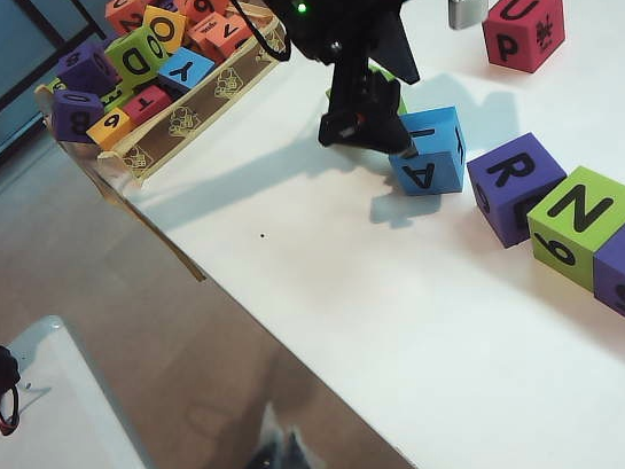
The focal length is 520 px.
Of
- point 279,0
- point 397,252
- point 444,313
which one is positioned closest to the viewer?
point 279,0

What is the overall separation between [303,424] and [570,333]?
97.0cm

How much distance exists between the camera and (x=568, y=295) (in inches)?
13.47

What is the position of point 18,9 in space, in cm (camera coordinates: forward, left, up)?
(247.6, 135.7, 104.0)

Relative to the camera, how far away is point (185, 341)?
4.956ft

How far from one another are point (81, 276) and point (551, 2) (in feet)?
5.982

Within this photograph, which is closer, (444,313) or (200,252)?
(444,313)

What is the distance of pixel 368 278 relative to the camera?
1.373 ft

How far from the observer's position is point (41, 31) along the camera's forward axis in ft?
8.430

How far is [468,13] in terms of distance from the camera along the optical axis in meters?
0.306

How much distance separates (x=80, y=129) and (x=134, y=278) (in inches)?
46.15

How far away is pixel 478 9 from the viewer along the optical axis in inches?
11.98

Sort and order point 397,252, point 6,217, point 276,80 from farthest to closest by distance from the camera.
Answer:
1. point 6,217
2. point 276,80
3. point 397,252

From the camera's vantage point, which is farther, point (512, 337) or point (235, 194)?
point (235, 194)

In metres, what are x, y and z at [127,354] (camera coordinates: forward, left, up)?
(1.573, 0.548, -0.358)

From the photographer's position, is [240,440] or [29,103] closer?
[240,440]

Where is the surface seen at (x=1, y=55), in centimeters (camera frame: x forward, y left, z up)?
(252.4, 146.2, 84.2)

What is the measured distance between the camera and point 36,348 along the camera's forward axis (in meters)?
0.547

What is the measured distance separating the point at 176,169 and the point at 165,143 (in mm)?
35

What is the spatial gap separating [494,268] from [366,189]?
148 millimetres

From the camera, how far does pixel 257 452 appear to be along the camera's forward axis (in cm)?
120.7

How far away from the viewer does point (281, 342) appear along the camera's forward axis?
16.41 inches

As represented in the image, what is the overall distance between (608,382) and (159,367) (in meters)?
1.365
